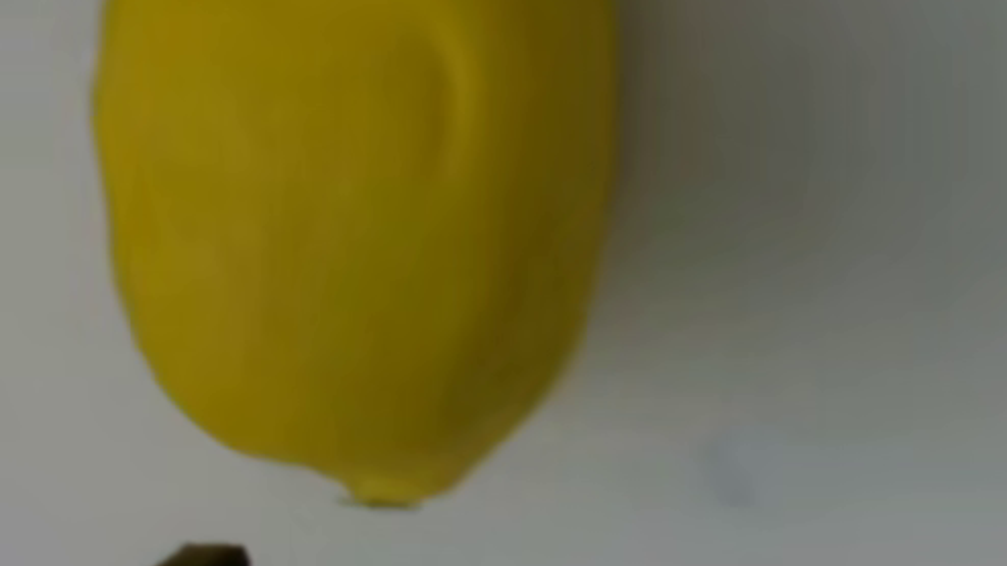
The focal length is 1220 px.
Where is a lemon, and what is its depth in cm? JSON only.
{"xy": [357, 159], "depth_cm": 13.1}
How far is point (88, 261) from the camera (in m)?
0.200
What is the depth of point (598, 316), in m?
0.202
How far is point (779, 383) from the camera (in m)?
0.205
